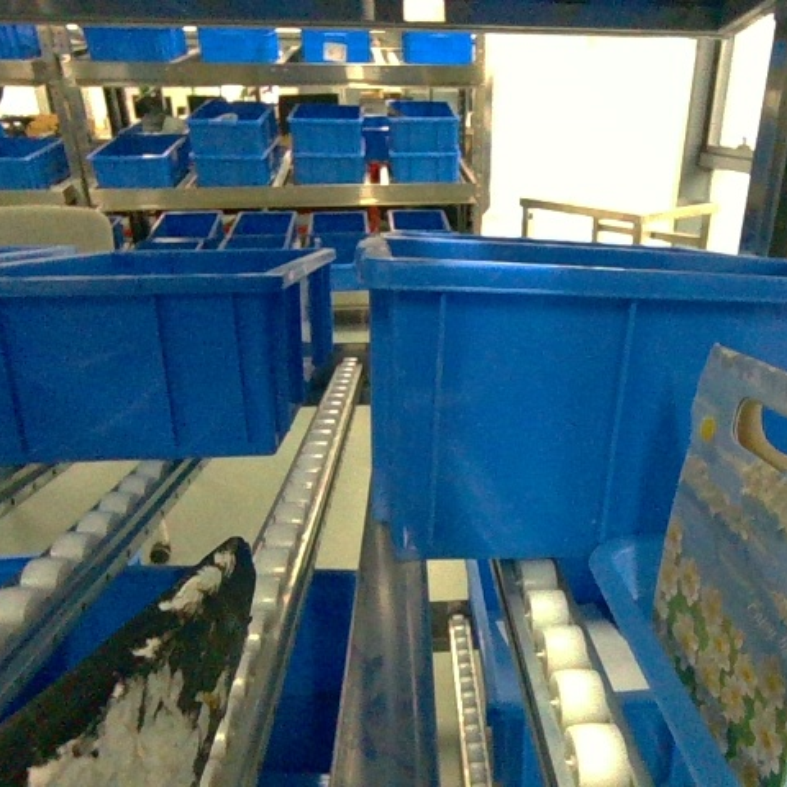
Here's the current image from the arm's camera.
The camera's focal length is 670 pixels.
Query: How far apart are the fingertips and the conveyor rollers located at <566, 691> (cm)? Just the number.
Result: 24.9
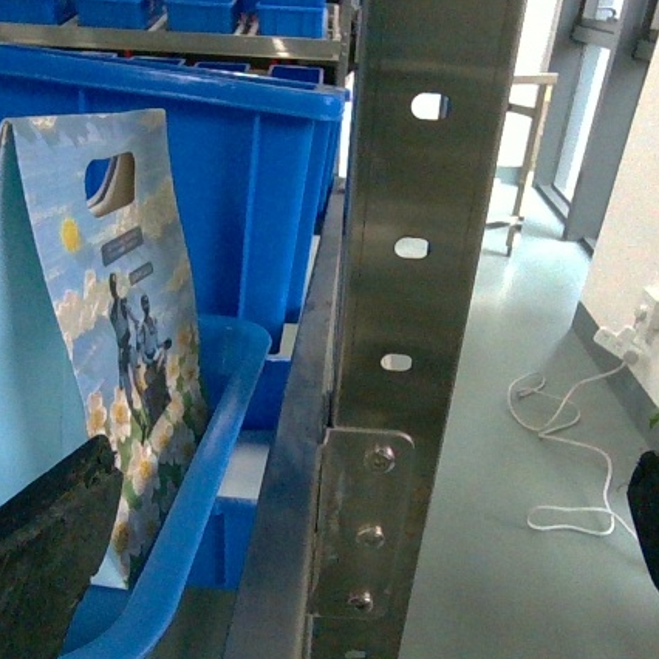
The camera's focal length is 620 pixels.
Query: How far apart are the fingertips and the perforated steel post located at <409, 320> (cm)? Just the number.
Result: 14.0
